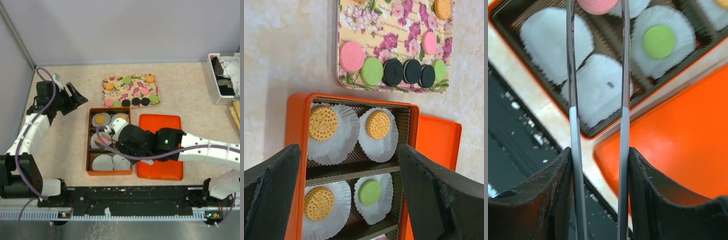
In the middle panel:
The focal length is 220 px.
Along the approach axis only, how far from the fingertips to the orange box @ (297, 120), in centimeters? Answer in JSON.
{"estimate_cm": 8.0}

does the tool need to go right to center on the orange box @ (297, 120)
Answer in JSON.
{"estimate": false}

